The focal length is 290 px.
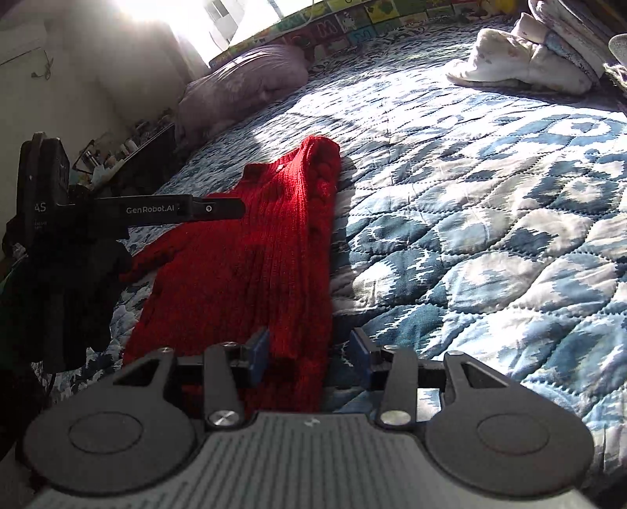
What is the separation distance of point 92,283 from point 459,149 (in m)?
0.36

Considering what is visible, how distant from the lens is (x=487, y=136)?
0.837 feet

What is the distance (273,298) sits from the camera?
19.7cm

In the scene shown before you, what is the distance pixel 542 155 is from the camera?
0.19 m

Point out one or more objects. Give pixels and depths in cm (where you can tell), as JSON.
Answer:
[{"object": "cluttered shelf", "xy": [130, 152]}, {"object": "quilt", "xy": [490, 234], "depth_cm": 17.1}]

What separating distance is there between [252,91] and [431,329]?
131.8 centimetres

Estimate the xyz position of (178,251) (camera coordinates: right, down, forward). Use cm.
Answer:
(-17.4, -1.8, 36.0)

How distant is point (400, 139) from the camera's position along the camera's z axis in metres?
0.33

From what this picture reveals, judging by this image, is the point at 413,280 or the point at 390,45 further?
the point at 390,45

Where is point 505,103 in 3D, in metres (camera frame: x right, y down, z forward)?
(0.267, -0.219, 0.286)

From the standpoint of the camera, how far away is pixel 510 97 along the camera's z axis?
11.58 inches

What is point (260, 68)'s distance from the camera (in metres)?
1.10

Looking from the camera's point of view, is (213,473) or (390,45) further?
(390,45)

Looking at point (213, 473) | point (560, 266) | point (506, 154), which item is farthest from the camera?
point (506, 154)

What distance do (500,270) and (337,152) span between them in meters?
0.25

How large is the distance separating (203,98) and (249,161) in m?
0.91

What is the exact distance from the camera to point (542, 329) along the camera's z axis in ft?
0.38

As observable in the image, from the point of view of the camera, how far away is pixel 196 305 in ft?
0.84
